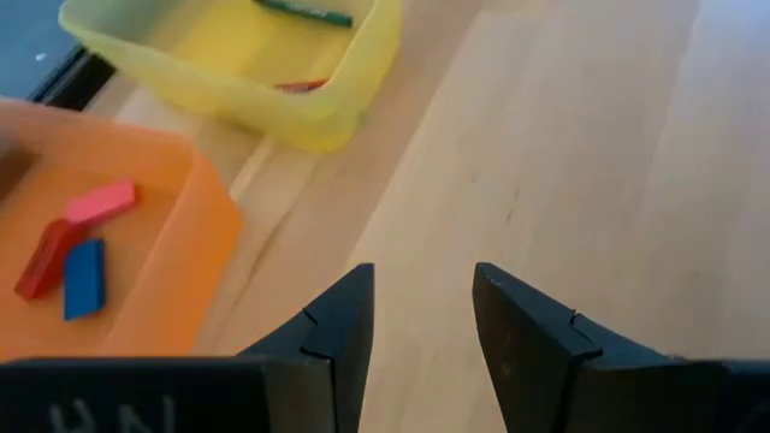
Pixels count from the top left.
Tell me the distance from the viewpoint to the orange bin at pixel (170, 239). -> roughly 0.183 metres
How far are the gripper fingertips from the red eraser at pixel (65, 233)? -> roughly 0.253 metres
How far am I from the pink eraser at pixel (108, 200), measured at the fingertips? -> roughly 0.243 metres
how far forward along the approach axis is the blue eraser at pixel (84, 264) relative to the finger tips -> roughly 0.118 metres
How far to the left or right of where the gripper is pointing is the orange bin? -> left 0.114 metres
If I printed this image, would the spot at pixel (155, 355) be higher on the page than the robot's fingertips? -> no
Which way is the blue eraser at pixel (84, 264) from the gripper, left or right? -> left
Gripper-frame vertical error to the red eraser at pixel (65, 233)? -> down 0.036 metres
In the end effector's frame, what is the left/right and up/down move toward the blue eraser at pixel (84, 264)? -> left 0.199 metres, down 0.051 metres
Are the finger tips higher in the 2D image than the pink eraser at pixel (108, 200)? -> no
